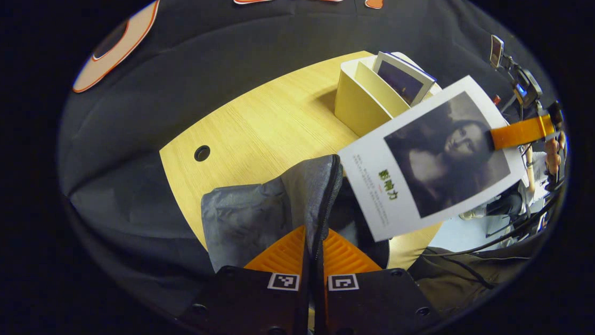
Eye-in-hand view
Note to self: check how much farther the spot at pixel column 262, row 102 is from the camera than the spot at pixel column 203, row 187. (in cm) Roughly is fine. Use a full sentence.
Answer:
In this image, the spot at pixel column 262, row 102 is behind the spot at pixel column 203, row 187 by roughly 11 centimeters.
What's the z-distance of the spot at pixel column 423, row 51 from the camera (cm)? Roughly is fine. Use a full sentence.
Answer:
The spot at pixel column 423, row 51 has a depth from the camera of 49 centimeters.
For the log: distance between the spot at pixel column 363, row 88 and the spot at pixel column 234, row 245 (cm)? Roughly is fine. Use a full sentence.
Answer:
The direct distance between the spot at pixel column 363, row 88 and the spot at pixel column 234, row 245 works out to 48 centimeters.
